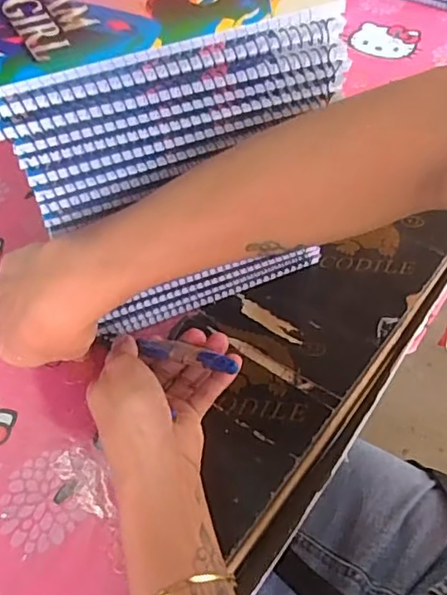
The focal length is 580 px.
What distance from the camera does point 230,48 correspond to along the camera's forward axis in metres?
0.309

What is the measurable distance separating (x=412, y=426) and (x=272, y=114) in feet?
3.745

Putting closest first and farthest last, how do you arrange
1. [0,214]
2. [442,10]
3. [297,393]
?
1. [297,393]
2. [0,214]
3. [442,10]

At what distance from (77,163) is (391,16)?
587 mm

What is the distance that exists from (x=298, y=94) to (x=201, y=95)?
6.3 centimetres

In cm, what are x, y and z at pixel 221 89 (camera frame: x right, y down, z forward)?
(-0.1, -11.6, 31.9)

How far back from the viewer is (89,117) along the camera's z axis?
0.999ft

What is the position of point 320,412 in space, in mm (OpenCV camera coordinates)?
(72, 85, 424)

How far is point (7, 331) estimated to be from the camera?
1.202 feet

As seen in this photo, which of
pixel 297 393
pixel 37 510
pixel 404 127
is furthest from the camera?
pixel 297 393

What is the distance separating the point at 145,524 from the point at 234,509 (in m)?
0.094

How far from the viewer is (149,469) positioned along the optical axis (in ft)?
1.056

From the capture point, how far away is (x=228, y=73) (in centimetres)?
31.3

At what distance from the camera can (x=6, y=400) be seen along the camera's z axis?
0.442 meters

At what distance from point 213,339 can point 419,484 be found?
0.274m

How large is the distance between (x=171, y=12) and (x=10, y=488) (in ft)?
1.074

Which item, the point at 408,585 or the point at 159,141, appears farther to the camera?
the point at 408,585

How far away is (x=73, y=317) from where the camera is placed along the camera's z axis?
331 mm

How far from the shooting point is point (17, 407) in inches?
17.26

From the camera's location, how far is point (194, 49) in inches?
12.04

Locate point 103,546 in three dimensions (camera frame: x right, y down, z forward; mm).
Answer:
(-78, 162, 376)

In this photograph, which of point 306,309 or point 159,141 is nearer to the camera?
point 159,141

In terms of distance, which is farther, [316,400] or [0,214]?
[0,214]
